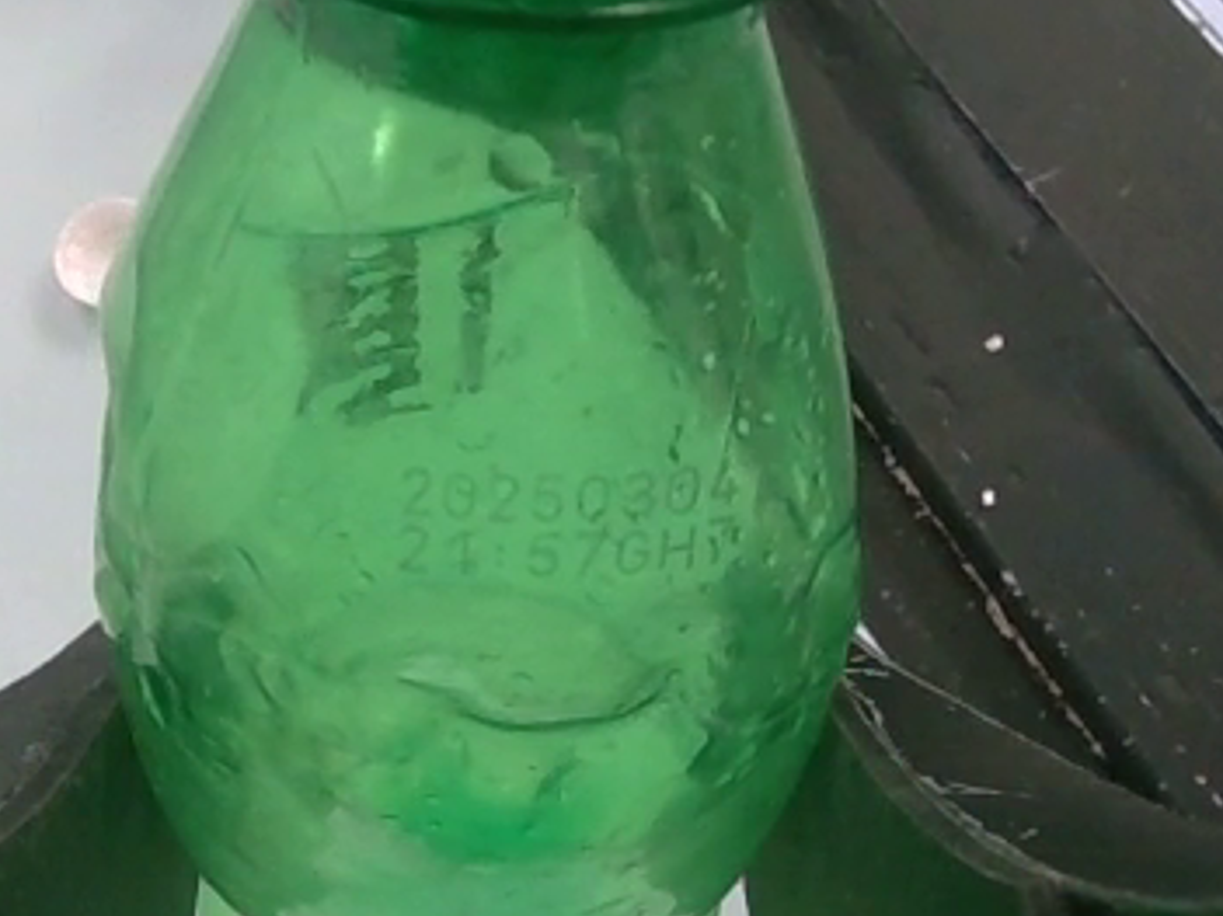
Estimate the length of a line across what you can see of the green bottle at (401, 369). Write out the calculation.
Real span ≈ 5.1 cm
Edge pixels: (109, 369), (841, 369)
Span in pixels = 841 - 109 = 732 px
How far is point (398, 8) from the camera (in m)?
0.07
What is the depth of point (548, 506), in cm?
8.2
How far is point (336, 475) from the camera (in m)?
0.08
